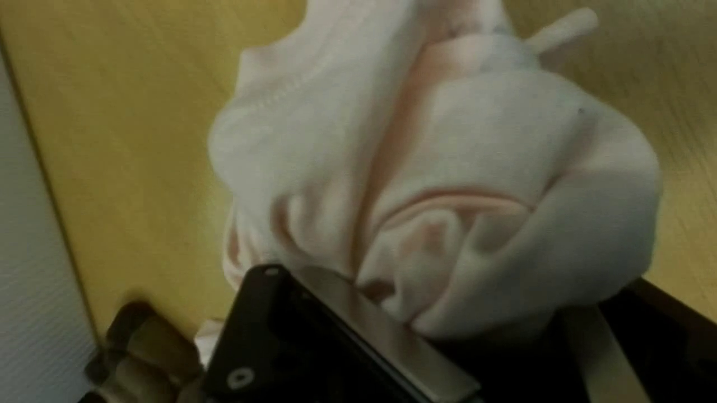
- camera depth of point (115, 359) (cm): 30.0
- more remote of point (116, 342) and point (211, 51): point (116, 342)
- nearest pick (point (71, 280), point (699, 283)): point (699, 283)
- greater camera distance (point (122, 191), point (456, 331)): point (122, 191)
